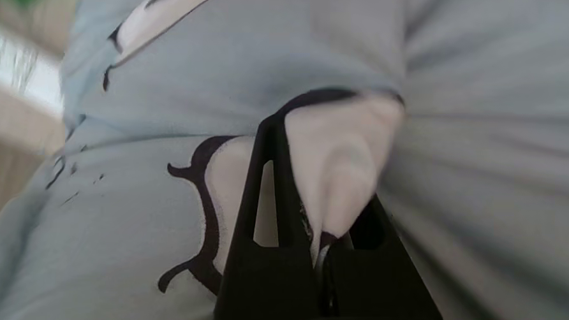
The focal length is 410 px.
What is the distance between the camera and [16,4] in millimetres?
429

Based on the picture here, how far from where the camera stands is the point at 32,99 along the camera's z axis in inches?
17.69

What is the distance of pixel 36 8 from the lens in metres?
0.432

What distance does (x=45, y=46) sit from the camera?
17.22 inches

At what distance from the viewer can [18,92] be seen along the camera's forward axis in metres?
0.450

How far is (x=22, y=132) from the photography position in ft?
1.511
